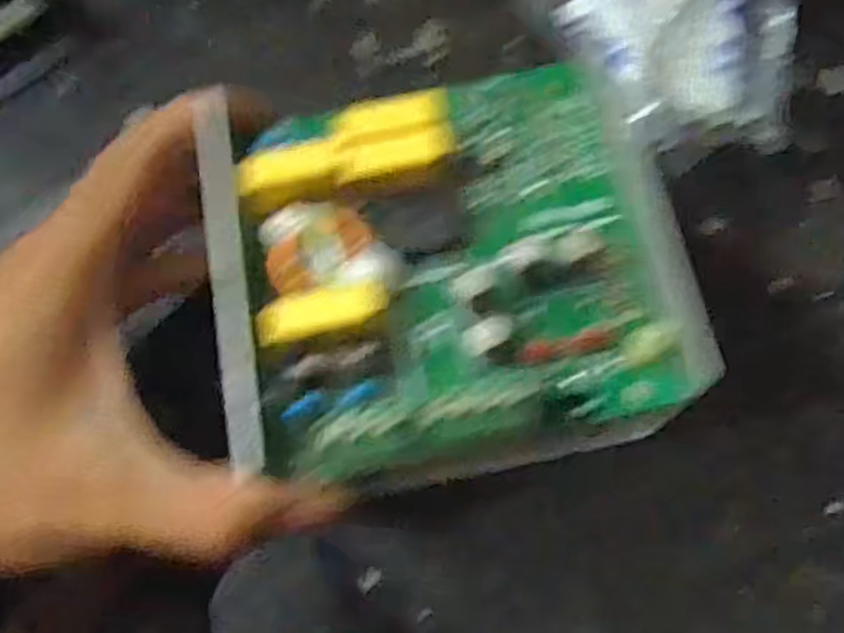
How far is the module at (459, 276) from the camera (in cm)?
18.6
